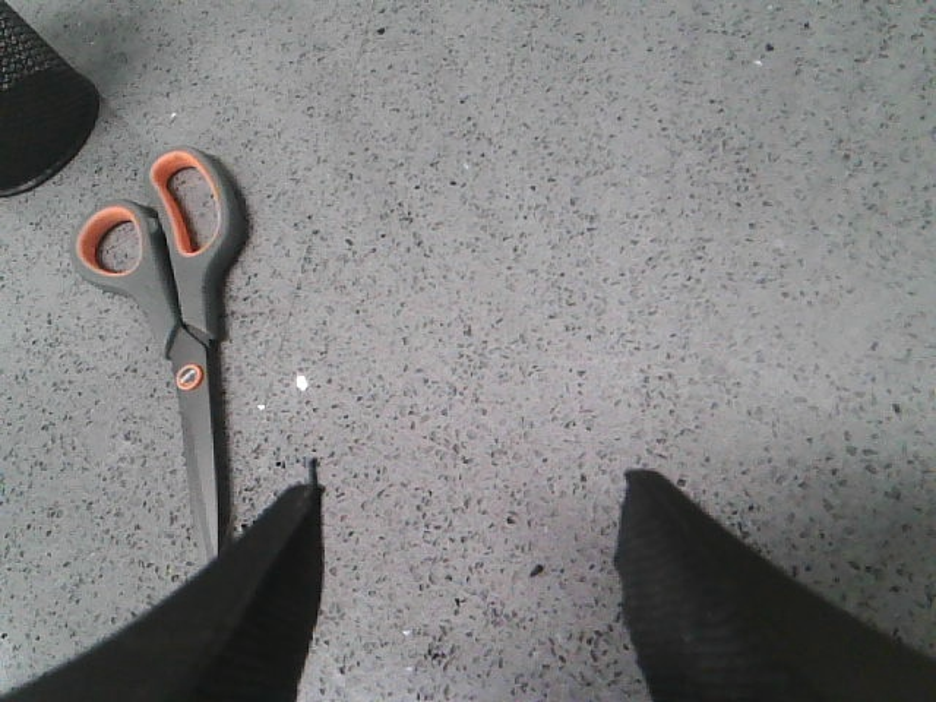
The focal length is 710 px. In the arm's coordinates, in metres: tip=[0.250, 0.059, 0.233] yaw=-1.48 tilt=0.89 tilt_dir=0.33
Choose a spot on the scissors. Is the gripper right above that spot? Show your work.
Scissors: pixel (173, 281)
Where the gripper would land: (590, 613)
Error right in the image ≈ -0.159 m
Error up in the image ≈ 0.140 m
Image right, in the arm's axes = (cos(yaw), sin(yaw)) = (cos(-1.48), sin(-1.48)) = (0.091, -0.996)
Image up, in the arm's axes = (-sin(yaw), cos(yaw)) = (0.996, 0.091)
Move = error right * image right + error up * image up = -0.159 * (0.091, -0.996) + 0.140 * (0.996, 0.091) = (0.125, 0.171) m
Goal = tip + move = (0.250, 0.059) + (0.125, 0.171) = (0.375, 0.230) m
Distance to move = sqrt(0.125^2 + 0.171^2) = 0.212 m
Lined up (within 0.02 m)? 0.212 >= 0.02, so no
